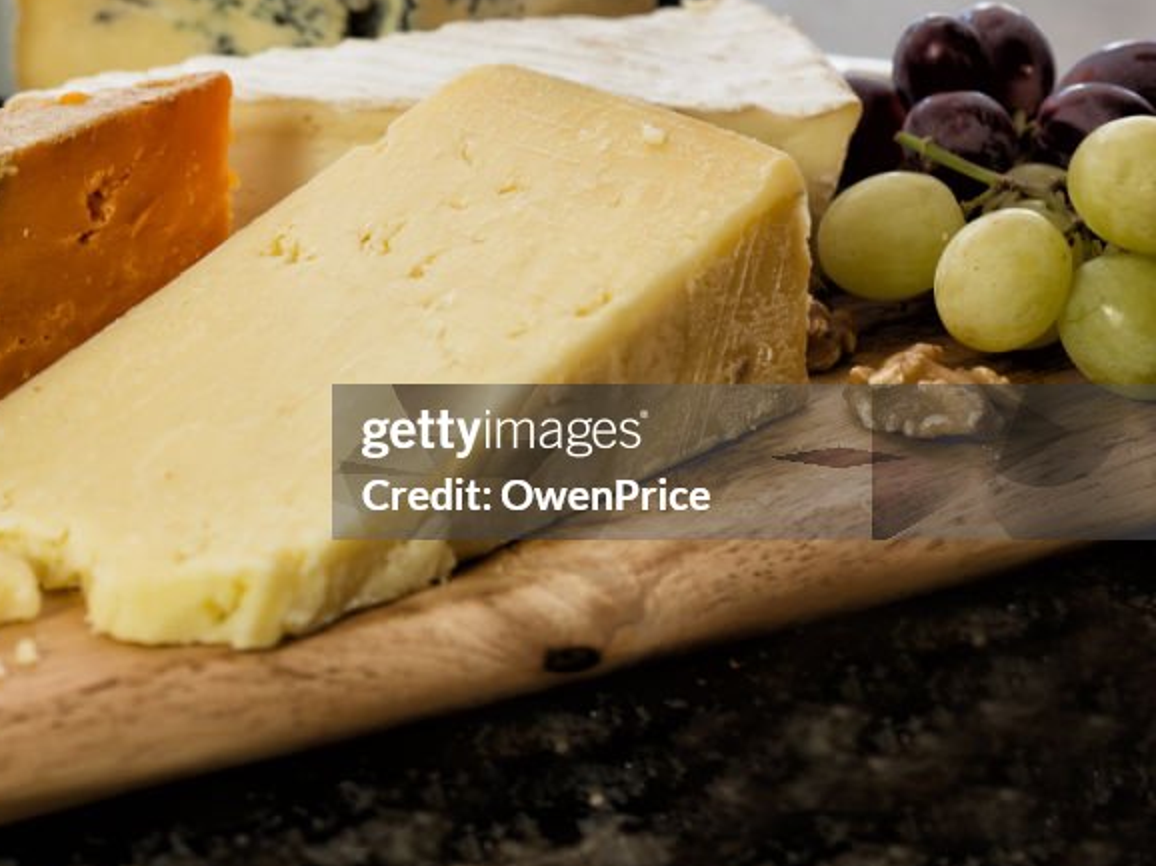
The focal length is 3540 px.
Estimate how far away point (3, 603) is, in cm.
47.8
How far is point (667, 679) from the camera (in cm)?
48.5
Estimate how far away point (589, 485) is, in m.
0.502
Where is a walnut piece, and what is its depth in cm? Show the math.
Location: (931, 397)
Endpoints: (843, 389), (1019, 407)
Size in the image = √((1019 − 843)² + (407 − 389)²) = 177 px
Physical size ≈ 2.6 cm
Distance from the camera = focal length × physical size ÷ size in the image = 3540 × 2.6 ÷ 177 = 52.0 cm
